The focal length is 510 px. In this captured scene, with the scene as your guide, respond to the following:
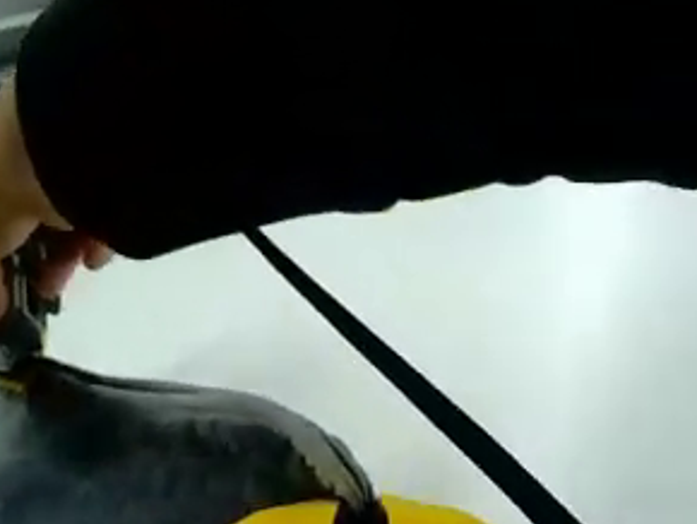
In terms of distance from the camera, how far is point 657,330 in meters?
0.203

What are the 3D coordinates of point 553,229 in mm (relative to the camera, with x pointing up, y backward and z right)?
(25, -364, 155)

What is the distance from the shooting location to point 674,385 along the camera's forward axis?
167 mm

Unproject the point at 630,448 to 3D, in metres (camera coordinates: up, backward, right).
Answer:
(-0.064, -0.149, 0.098)

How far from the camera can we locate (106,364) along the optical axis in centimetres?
38.4

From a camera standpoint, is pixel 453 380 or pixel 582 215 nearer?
pixel 453 380

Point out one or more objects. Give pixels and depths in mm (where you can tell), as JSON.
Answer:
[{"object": "black cable", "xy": [515, 493]}, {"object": "white table", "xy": [657, 347], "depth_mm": 193}]

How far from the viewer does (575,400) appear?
0.183 meters

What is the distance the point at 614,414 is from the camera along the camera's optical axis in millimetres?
167

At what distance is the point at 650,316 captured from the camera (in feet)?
0.710

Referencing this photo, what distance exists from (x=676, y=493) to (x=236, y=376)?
0.802ft

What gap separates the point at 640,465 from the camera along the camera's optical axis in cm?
13.9

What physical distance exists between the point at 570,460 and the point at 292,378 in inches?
6.41

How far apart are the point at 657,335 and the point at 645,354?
16 mm

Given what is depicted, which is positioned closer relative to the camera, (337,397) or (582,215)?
(337,397)

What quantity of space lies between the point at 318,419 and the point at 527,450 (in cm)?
10.1

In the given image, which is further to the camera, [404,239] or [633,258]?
[404,239]

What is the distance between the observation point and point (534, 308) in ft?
0.863
